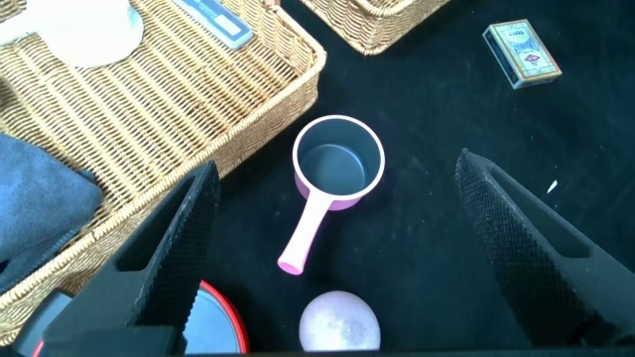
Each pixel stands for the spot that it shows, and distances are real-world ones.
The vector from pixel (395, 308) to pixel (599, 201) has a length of 0.28 metres.
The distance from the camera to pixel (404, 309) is 0.30 metres.
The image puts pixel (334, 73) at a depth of 0.39 metres.
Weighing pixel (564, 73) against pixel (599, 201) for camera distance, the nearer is pixel (599, 201).
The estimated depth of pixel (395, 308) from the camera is 0.30 metres.
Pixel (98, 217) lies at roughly 0.30 metres from the camera.
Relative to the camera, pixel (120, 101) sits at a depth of 0.35 metres.
